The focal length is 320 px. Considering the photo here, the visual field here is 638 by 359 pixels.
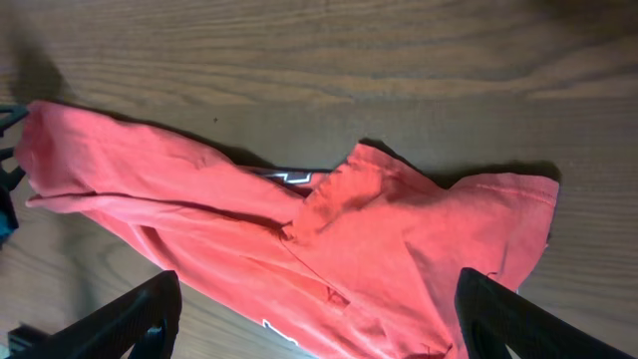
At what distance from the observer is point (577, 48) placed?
0.764ft

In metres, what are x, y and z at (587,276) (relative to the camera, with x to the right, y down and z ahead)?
(0.208, 0.076, 0.245)

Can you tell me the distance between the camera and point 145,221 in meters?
0.396

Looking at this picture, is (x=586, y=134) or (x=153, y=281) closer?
(x=153, y=281)

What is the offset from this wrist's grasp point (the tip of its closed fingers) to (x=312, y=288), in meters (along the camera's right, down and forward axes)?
(-0.003, 0.076, 0.229)

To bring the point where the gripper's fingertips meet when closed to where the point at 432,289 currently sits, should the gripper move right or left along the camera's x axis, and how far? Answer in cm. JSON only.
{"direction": "right", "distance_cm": 9.0}

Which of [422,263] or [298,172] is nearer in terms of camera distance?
[422,263]

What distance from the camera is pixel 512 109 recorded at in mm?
252

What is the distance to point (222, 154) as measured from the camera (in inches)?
14.30

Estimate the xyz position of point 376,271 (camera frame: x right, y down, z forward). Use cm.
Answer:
(5.0, 7.8, 26.9)

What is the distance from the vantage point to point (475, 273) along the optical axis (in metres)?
0.087

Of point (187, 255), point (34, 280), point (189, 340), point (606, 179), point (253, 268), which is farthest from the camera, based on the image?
point (34, 280)

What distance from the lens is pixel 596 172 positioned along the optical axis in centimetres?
23.6

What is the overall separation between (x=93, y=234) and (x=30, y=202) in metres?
0.111

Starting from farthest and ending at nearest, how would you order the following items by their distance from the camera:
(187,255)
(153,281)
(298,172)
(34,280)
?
(34,280), (187,255), (298,172), (153,281)

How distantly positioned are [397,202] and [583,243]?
0.469ft

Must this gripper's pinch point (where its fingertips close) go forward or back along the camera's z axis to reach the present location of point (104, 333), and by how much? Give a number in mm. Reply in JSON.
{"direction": "back", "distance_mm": 32}

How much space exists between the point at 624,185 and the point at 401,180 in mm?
156

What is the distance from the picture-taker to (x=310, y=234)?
301 mm

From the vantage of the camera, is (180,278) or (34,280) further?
(34,280)

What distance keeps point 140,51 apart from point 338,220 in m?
0.329

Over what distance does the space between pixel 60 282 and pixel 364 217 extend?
539mm

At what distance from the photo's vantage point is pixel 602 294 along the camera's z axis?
0.796 ft

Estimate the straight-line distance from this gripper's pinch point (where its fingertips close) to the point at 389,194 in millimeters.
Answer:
184

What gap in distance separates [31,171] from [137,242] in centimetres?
20.4

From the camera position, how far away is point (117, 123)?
41.5 cm

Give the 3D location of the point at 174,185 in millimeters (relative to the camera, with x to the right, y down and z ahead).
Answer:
(-165, 10, 378)
